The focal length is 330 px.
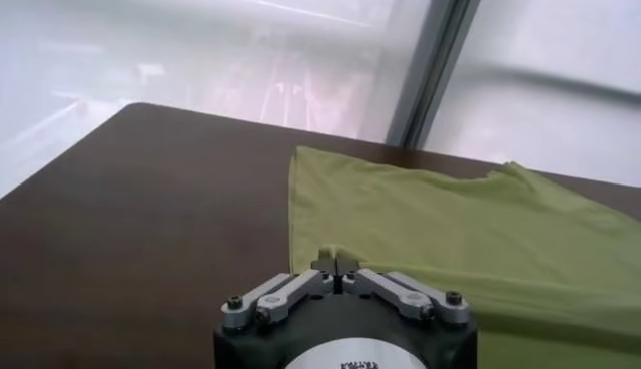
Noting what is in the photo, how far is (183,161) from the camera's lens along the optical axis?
0.483 m

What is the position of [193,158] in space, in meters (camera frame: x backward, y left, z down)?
(-0.496, 0.194, -0.041)

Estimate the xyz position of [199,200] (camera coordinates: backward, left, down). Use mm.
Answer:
(-421, 156, 18)

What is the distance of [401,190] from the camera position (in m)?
0.520

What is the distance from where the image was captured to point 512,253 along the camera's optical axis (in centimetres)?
44.7

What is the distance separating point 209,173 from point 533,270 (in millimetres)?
457

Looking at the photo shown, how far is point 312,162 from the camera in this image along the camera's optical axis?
1.748 ft

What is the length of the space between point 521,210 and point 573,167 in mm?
436

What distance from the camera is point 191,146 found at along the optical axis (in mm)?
521

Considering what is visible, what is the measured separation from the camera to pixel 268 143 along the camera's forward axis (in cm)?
57.9

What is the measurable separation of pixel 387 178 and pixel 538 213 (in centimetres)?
25.5

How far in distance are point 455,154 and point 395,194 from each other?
0.336 m

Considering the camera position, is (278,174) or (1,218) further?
(278,174)

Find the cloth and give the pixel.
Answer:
[421,226]

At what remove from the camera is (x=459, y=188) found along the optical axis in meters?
0.546

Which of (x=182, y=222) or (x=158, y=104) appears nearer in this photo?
(x=182, y=222)

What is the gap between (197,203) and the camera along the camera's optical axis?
416 millimetres
